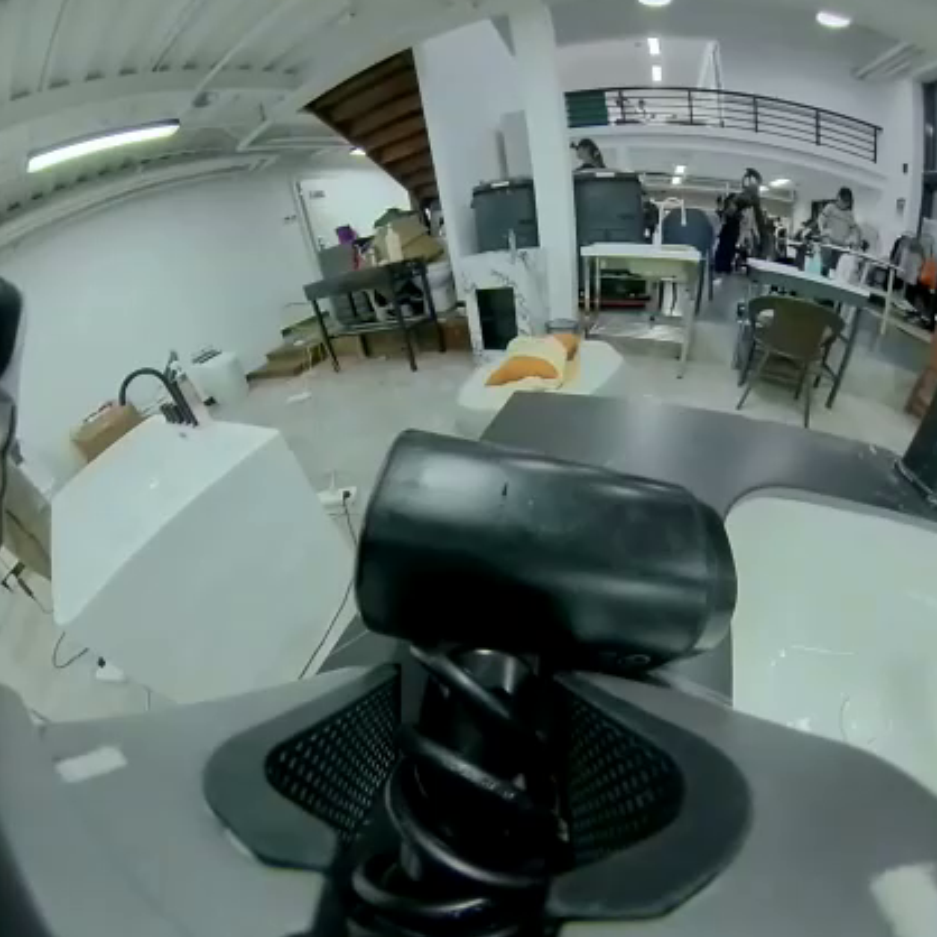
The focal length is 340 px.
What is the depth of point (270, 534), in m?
0.90
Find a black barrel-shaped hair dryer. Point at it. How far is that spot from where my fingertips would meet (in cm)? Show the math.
Where the fingertips would meet: at (457, 669), depth ~ 10.7 cm
Black barrel-shaped hair dryer: at (541, 541), depth ~ 9.3 cm
Ahead = object depth - fingertip depth = 9.3 - 10.7 = -1.4 cm
Right of the fingertips ~ 2.4 cm
Down from the fingertips ~ -4.4 cm
Total distance = sqrt(ahead**2 + right**2 + down**2) = sqrt((-1.4)**2 + 2.4**2 + (-4.4)**2) = 5.2 cm
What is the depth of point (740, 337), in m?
1.82
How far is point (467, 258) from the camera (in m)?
1.89
